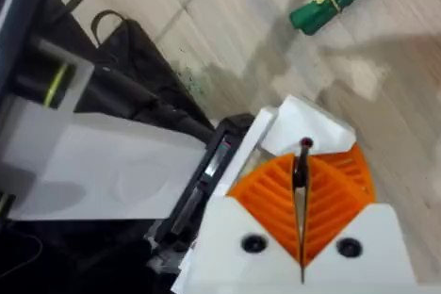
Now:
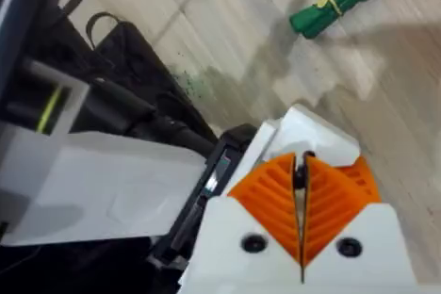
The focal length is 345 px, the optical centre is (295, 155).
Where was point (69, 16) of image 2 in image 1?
[72, 13]
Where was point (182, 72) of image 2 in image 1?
[184, 68]
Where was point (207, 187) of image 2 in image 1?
[207, 172]
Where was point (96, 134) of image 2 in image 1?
[101, 115]
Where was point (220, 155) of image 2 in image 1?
[219, 140]
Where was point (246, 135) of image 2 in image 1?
[245, 122]
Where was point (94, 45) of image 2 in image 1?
[99, 42]
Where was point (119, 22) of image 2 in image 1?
[123, 19]
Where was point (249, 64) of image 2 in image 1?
[250, 60]
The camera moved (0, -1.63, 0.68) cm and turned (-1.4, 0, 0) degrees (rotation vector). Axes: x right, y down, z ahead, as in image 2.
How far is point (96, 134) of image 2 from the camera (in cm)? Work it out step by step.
Same point in image 1: (101, 115)
Lens distortion: small
Corrected for the turn = (101, 115) rotated by (1.4, 0, 0) degrees = (100, 106)
Disparity in y = 106 - 134 = -28 px
Pixels from centre = 106 - 155 = -49 px
Depth = (focal length * move down - pixels from centre * move ahead) / disparity = (345 * (-1.63) - (-49) * 0.68) / (-28) = (-562.35 - (-33.32)) / (-28) = -529.03 / (-28) = 18.9 cm
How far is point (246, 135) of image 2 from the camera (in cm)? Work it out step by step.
Same point in image 1: (245, 122)
Lens distortion: small
Corrected for the turn = (245, 122) rotated by (1.4, 0, 0) degrees = (245, 113)
Disparity in y = 113 - 135 = -22 px
Pixels from centre = 113 - 155 = -42 px
Depth = (focal length * move down - pixels from centre * move ahead) / disparity = (345 * (-1.63) - (-42) * 0.68) / (-22) = (-562.35 - (-28.56)) / (-22) = -533.79 / (-22) = 24.3 cm
